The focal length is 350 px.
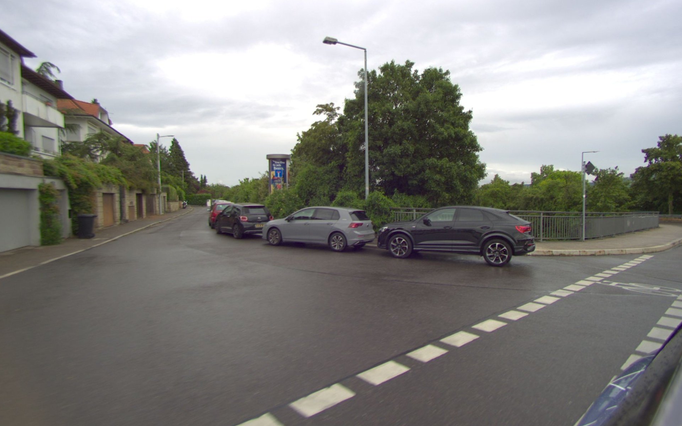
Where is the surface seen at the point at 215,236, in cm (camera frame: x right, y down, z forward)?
(-545, 101, 1540)

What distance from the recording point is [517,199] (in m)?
47.3

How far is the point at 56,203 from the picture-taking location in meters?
14.0

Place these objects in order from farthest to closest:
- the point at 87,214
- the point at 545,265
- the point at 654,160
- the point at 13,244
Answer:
1. the point at 654,160
2. the point at 87,214
3. the point at 13,244
4. the point at 545,265

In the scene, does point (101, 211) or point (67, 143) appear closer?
point (101, 211)

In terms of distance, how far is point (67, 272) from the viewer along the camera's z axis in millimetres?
8075

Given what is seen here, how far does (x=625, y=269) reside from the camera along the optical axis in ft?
29.6

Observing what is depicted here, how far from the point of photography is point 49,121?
2563cm

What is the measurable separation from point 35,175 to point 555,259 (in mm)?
18297

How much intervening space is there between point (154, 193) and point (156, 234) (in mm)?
22381

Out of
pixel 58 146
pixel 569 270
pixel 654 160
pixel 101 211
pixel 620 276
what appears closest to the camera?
pixel 620 276

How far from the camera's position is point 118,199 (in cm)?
2487

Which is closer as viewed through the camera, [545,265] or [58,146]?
[545,265]

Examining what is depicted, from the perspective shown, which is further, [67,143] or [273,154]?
[67,143]

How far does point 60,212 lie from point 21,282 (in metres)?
8.28

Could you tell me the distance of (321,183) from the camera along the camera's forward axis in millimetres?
19361

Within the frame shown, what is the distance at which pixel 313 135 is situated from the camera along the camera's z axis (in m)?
19.5

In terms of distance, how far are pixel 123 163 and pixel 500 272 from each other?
93.9 feet

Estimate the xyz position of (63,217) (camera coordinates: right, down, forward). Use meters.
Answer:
(-12.39, 0.18, 15.69)

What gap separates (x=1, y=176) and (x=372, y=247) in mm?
12267

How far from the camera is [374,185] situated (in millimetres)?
19066

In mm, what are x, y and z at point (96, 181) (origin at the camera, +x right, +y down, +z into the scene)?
(-11604, -1432, 16669)

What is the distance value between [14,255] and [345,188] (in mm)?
12871
